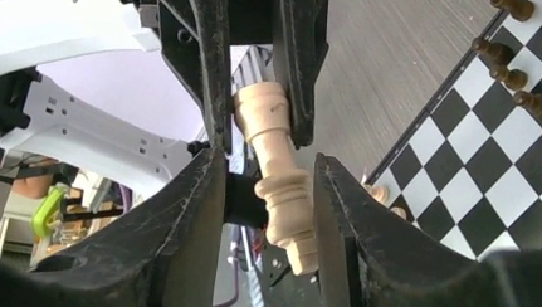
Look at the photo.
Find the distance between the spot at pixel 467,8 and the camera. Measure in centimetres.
It's roughly 47.7cm from the lens.
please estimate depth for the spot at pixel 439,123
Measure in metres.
Roughly 0.454m.
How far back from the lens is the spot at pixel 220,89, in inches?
The depth is 6.3in.
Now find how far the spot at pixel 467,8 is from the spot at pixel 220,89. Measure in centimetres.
Estimated: 38.7cm.
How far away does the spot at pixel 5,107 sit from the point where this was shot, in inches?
The camera is 17.9in from the spot at pixel 5,107.
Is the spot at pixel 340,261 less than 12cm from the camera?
yes
